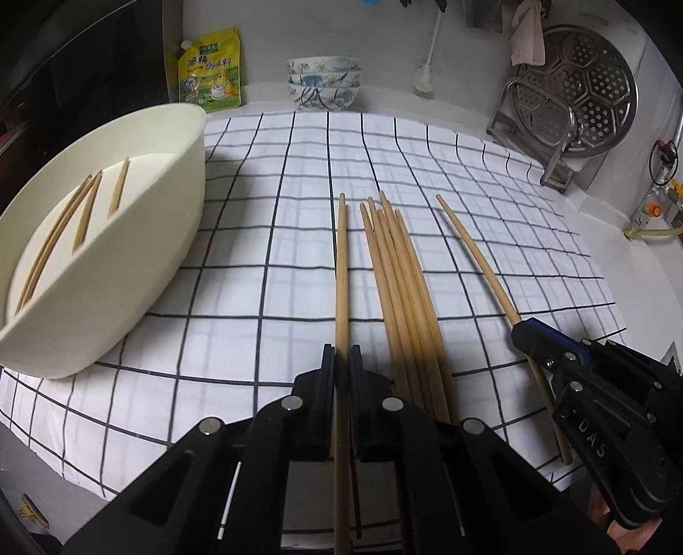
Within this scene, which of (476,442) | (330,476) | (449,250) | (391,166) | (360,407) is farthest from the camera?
(391,166)

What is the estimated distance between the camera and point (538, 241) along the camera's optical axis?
0.24 metres

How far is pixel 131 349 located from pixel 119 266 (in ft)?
0.21

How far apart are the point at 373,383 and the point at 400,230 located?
0.474ft

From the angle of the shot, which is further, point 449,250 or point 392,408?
point 449,250

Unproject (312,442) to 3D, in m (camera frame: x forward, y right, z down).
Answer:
(0.062, -0.008, 0.046)

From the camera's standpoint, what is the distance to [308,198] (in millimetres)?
222

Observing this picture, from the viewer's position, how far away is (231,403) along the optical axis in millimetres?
115

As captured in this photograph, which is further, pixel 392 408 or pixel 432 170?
pixel 432 170

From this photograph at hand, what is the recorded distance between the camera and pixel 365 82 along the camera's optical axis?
0.41 metres

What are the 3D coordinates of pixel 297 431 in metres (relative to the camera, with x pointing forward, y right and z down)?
(0.067, -0.013, 0.045)

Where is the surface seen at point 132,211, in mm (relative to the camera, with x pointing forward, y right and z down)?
(86, -92, -30)

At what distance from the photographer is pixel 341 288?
16.0 centimetres

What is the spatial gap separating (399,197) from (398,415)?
0.691 ft

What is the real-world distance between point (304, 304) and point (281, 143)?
227mm

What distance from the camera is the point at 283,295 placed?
0.521 feet

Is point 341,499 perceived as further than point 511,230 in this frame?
No

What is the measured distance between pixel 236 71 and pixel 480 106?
20.31 inches

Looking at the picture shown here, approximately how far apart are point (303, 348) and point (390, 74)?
20.60 inches

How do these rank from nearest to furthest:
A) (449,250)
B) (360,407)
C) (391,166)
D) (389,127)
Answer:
(360,407), (449,250), (391,166), (389,127)

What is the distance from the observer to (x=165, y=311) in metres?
0.14

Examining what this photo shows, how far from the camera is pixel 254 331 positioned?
0.14 meters

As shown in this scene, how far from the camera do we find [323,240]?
192 mm
